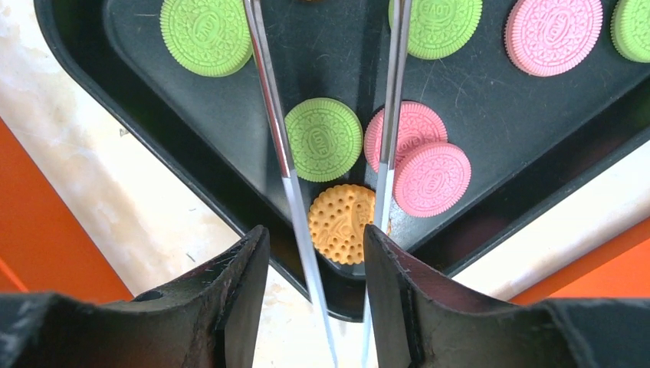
Looking at this image, would you say the black plastic tray seen at (x=491, y=108) sits within 10 centimeters of the gripper's fingertips in a direct line?
a: No b: Yes
=> a
Going straight, would the gripper come within 1.4 centimeters of the dotted orange cookie?
a: No b: Yes
=> a
